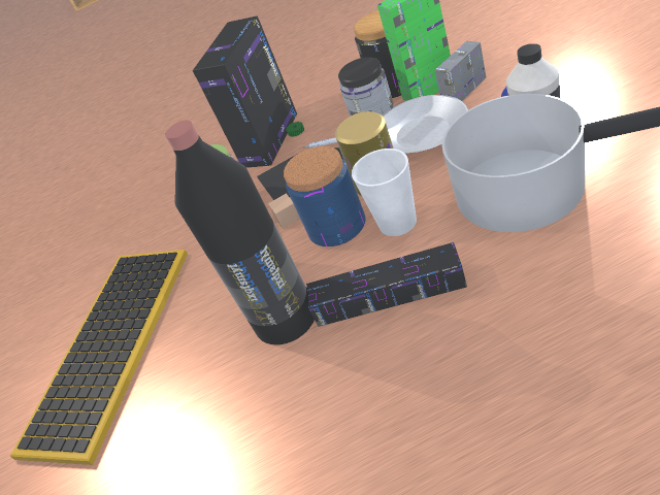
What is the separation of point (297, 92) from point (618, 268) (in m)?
0.739

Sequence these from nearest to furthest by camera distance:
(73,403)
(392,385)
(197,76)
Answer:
(392,385) → (73,403) → (197,76)

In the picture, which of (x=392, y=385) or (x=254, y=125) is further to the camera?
(x=254, y=125)

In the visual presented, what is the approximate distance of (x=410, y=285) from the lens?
767 millimetres

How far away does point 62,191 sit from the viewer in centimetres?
128.5

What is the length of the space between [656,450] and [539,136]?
456 mm

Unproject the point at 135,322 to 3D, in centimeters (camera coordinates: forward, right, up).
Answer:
(89.6, -28.2, -10.8)

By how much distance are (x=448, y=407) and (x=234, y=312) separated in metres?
0.335

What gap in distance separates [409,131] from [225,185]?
18.65 inches

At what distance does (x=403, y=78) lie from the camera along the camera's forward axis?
42.04 inches

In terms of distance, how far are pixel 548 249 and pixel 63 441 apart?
2.133 feet

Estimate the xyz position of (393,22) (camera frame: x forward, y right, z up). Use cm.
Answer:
(98.8, 9.8, 35.2)

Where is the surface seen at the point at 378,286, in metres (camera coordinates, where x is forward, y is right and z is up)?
(0.769, 0.059, -0.047)

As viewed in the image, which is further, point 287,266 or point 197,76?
point 197,76

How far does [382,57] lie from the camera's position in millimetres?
1073

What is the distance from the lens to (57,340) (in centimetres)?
94.8

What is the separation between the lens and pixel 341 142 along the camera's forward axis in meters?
0.893

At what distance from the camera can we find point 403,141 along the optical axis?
1.024m

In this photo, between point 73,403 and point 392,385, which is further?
point 73,403

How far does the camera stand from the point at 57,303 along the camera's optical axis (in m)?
1.015

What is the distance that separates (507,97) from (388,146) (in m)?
0.172

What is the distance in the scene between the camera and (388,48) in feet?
3.489

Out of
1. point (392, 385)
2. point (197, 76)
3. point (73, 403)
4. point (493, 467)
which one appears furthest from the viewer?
point (197, 76)
